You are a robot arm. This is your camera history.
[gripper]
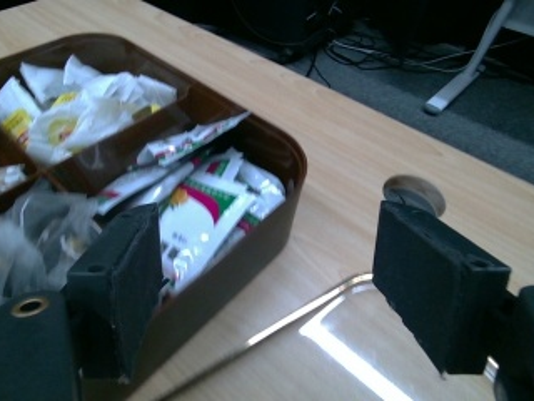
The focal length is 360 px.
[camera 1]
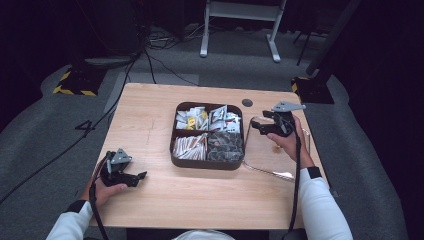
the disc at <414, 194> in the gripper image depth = 31 cm
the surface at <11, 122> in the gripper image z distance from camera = 26 cm
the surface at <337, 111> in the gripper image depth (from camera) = 38 cm
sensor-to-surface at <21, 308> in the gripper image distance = 6 cm
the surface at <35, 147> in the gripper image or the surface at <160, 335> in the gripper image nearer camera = the surface at <160, 335> in the gripper image
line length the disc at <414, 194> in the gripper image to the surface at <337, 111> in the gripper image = 12 cm
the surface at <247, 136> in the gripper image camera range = 27 cm
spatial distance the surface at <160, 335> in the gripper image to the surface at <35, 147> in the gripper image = 15 cm
